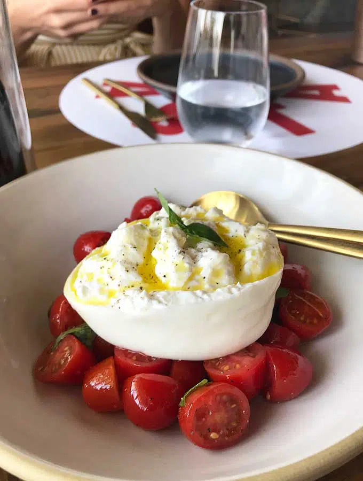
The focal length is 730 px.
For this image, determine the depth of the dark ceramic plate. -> Approximately 981 millimeters.
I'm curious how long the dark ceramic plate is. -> Approximately 219 millimeters.
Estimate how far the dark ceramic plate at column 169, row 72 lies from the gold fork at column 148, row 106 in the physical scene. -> Approximately 85 millimeters.
